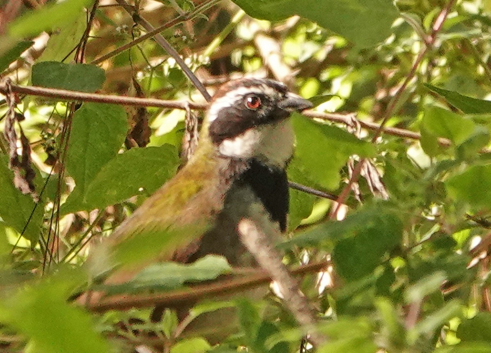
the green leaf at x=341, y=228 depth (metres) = 0.417
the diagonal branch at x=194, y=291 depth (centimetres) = 40.2
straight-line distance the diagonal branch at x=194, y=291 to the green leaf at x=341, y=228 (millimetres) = 59
